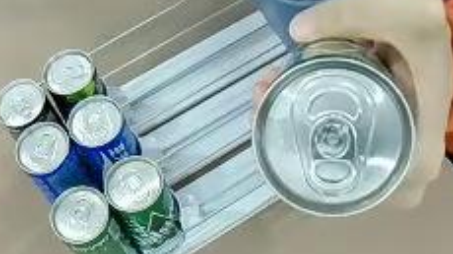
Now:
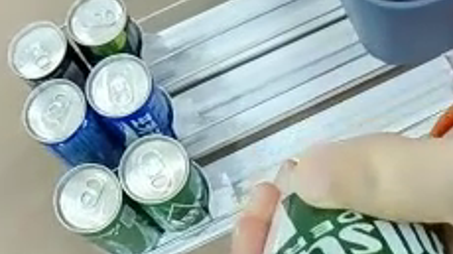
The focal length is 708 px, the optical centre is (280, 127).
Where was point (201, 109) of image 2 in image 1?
[163, 147]
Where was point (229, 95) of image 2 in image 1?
[186, 133]
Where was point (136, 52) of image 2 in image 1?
[105, 97]
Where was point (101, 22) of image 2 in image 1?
[72, 74]
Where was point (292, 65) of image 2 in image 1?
[235, 103]
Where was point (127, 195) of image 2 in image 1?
[112, 208]
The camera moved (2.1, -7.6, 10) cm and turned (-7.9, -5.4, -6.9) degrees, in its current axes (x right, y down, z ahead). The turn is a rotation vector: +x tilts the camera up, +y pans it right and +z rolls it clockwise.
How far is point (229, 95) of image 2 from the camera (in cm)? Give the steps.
Match in image 1: (186, 133)
Lens distortion: small
Without the rotation = (186, 133) rotated by (7.9, 5.4, 6.9) degrees = (259, 28)
Parallax in y = 28 - 95 = -67 px
Pixels from centre = 28 - 127 = -99 px
Depth = (focal length · move down - pixels from centre · move ahead) / parallax = (708 · (-7.6) - (-99) · 10) / (-67) = (-5380.8 - (-990)) / (-67) = -4390.8 / (-67) = 65.5 cm
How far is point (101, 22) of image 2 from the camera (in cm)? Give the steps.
Match in image 1: (72, 74)
Lens distortion: too large to triangulate
Depth ≈ 56.5 cm
